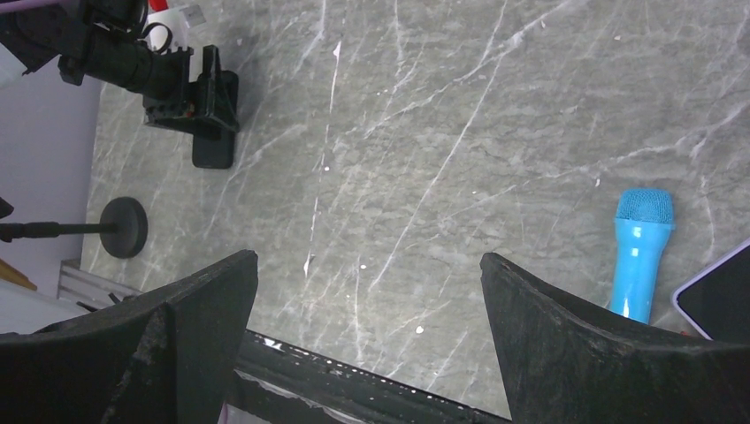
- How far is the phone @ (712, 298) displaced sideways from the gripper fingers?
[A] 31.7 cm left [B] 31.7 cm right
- B
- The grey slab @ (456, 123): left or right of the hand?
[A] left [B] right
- B
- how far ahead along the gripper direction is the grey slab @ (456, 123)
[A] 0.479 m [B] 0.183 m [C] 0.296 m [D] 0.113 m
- C
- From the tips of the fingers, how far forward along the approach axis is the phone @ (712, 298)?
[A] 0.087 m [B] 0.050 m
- A
